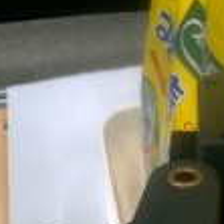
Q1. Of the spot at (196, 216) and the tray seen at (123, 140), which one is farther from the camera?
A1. The tray seen at (123, 140)

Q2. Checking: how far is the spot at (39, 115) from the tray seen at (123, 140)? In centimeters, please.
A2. About 14.1cm

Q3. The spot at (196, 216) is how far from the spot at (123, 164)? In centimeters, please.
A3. About 30.9cm

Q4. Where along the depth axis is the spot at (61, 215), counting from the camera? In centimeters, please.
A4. About 39.7cm

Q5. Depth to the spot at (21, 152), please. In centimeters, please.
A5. About 44.8cm

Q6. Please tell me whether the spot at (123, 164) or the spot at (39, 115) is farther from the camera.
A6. The spot at (39, 115)

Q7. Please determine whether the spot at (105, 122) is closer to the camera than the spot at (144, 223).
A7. Nope

